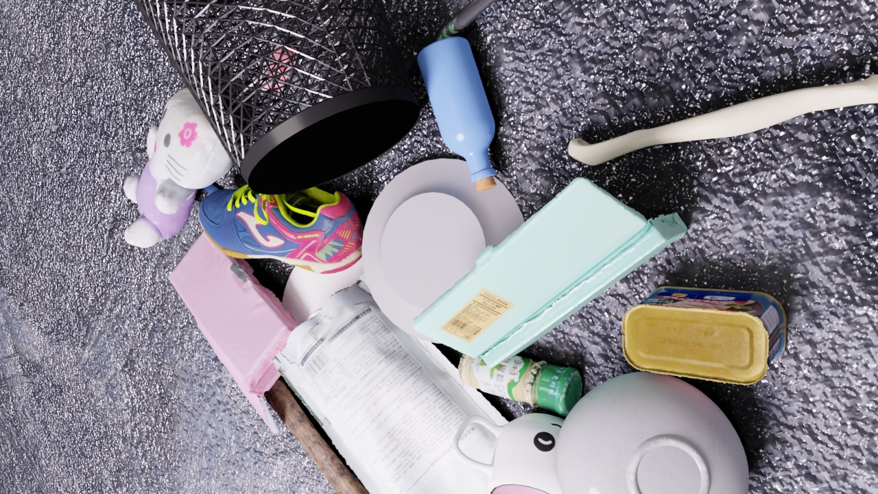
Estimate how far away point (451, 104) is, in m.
0.525
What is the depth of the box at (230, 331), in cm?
76.9
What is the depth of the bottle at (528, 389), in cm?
56.1
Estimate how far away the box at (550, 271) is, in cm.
47.9
